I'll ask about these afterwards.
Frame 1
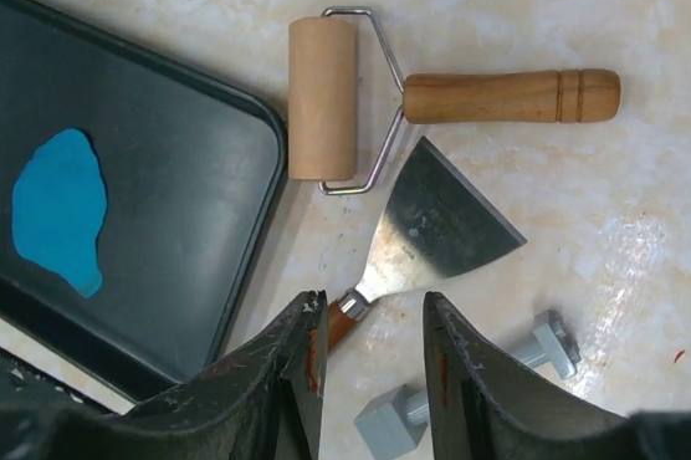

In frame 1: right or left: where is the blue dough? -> left
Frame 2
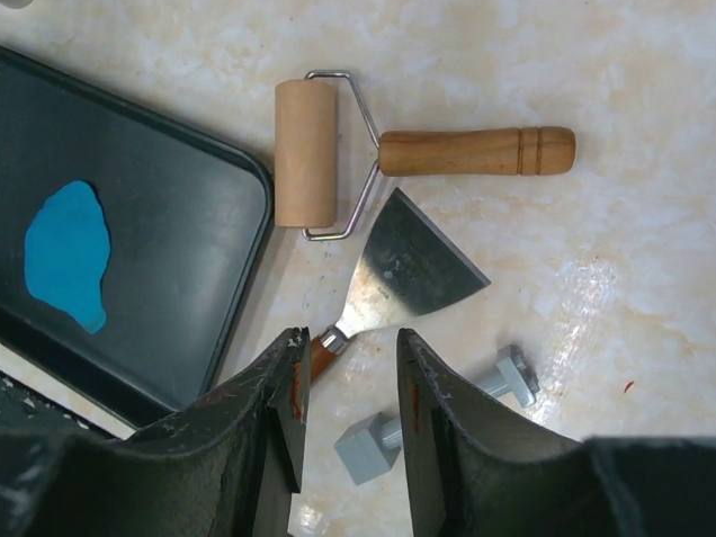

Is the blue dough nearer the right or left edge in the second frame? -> left
